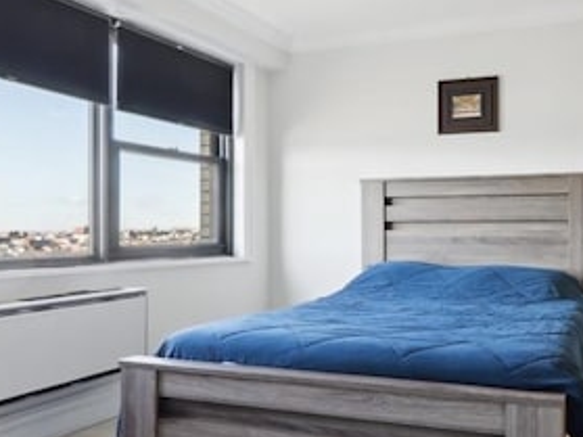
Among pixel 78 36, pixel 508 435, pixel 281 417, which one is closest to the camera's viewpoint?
pixel 508 435

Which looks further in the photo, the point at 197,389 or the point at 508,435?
the point at 197,389

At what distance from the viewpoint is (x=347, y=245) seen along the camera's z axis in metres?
4.15

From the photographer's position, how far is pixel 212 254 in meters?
4.23

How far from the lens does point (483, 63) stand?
146 inches

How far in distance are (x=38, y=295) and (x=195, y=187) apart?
1404mm

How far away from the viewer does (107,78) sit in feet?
10.9

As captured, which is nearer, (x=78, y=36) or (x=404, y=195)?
(x=78, y=36)

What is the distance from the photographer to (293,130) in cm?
442

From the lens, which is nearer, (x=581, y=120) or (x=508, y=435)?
(x=508, y=435)

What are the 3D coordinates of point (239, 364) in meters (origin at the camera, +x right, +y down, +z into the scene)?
(-0.16, 0.48, 2.08)

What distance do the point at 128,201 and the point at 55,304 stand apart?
0.92 meters

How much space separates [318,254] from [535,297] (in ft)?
5.73

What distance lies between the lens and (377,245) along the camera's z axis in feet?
12.8

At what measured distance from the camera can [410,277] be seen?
3.40m

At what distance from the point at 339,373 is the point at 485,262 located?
1936mm

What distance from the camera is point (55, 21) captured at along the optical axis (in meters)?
3.02

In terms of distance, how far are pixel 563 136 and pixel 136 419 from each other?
108 inches

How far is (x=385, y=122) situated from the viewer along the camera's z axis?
4036 mm

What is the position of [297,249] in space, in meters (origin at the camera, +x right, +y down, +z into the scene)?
(0.07, 0.22, 4.36)

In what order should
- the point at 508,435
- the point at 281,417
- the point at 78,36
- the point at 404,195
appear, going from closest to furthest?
1. the point at 508,435
2. the point at 281,417
3. the point at 78,36
4. the point at 404,195

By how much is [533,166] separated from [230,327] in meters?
2.21

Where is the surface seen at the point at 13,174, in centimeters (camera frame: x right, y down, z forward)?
(-122, -20, 307)
